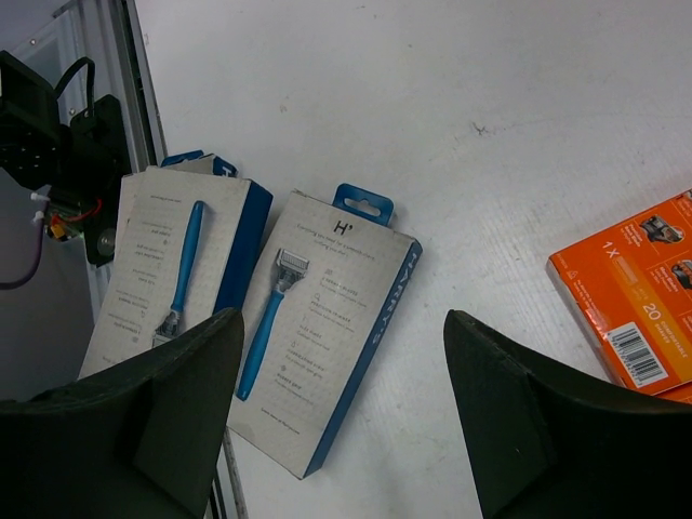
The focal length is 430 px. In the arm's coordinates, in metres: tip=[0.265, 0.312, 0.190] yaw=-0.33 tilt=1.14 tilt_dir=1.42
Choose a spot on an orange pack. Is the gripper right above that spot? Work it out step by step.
Orange pack: at (623, 280)
Where the gripper would land: (425, 338)
Offset right in the picture ≈ 0.128 m
Offset up in the picture ≈ 0.032 m
Picture right, in the arm's axes = (cos(yaw), sin(yaw)) = (cos(-0.33), sin(-0.33)) = (0.946, -0.324)
Picture up, in the arm's axes = (-sin(yaw), cos(yaw)) = (0.324, 0.946)
Move = offset right · picture right + offset up · picture up = 0.128 · (0.946, -0.324) + 0.032 · (0.324, 0.946) = (0.131, -0.011) m
Target = tip + move = (0.265, 0.312) + (0.131, -0.011) = (0.396, 0.301) m
Distance to move = √(0.131² + (-0.011)²) = 0.131 m
Lined up (within 0.02 m)? 0.131 ≥ 0.02, so no
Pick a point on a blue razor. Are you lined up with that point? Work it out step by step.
Blue razor: at (292, 265)
Where the gripper would land: (425, 338)
Offset right in the picture ≈ -0.094 m
Offset up in the picture ≈ 0.056 m
Picture right, in the arm's axes = (cos(yaw), sin(yaw)) = (cos(-0.33), sin(-0.33)) = (0.946, -0.324)
Picture up, in the arm's axes = (-sin(yaw), cos(yaw)) = (0.324, 0.946)
Move = offset right · picture right + offset up · picture up = -0.094 · (0.946, -0.324) + 0.056 · (0.324, 0.946) = (-0.071, 0.083) m
Target = tip + move = (0.265, 0.312) + (-0.071, 0.083) = (0.194, 0.395) m
Distance to move = √((-0.071)² + 0.083²) = 0.109 m
Lined up (within 0.02 m)? 0.109 ≥ 0.02, so no
